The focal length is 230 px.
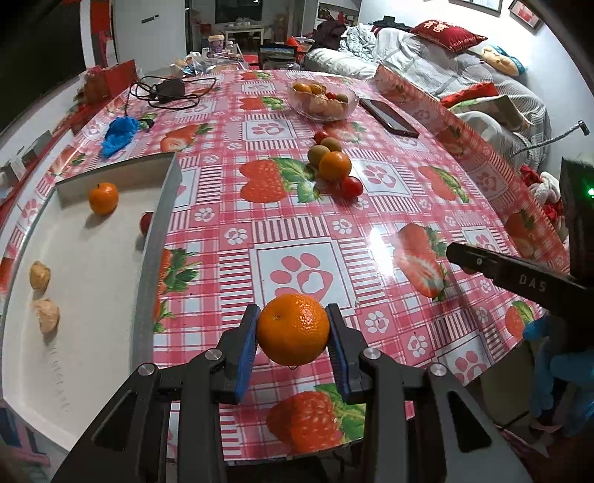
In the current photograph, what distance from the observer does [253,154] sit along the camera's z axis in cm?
25.8

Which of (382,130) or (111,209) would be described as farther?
(382,130)

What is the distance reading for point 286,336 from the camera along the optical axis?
0.289 feet

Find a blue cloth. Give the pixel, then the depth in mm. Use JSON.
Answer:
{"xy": [121, 130], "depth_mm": 272}

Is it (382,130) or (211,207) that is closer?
(211,207)

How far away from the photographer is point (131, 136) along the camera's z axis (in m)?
0.268

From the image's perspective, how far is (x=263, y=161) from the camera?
250 mm

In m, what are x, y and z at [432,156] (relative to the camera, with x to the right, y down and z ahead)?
(0.247, -0.169, 0.317)

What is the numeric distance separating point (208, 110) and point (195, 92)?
0.544 feet

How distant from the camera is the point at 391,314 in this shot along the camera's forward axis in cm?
16.1

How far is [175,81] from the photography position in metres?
0.352

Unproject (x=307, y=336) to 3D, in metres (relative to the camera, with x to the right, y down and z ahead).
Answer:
(0.007, 0.034, 0.089)

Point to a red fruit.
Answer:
(146, 223)

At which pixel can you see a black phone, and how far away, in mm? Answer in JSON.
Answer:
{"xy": [388, 116], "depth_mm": 369}

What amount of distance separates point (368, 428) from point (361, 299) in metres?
0.125

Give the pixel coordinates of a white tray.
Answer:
[93, 282]

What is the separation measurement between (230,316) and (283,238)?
7.9cm

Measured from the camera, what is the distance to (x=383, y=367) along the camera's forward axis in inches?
2.59

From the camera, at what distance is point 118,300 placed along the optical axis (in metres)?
0.143

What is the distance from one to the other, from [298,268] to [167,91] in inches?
19.34

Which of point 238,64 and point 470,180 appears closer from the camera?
point 470,180
